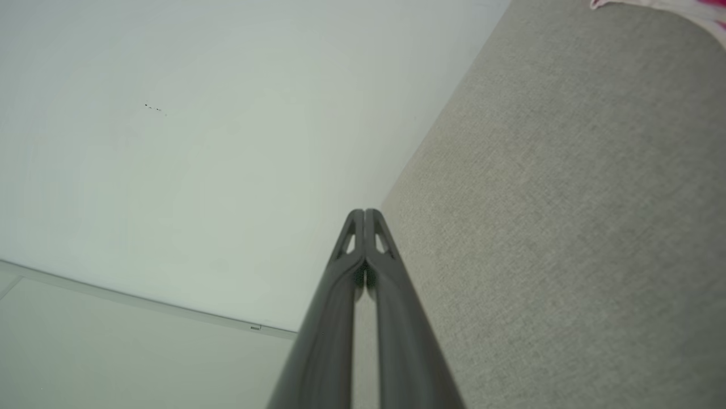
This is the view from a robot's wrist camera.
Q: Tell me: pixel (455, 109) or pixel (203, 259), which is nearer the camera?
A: Pixel (455, 109).
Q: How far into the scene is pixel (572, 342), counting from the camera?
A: 5.5 inches.
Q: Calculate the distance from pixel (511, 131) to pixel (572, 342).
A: 6.5 inches.
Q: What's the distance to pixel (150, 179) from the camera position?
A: 27.3 inches.
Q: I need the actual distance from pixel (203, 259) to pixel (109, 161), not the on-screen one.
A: 14.4 inches.
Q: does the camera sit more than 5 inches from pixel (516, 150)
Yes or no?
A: Yes.
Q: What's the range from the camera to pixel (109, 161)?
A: 25.9 inches.
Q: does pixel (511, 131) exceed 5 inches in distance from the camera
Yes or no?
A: Yes.
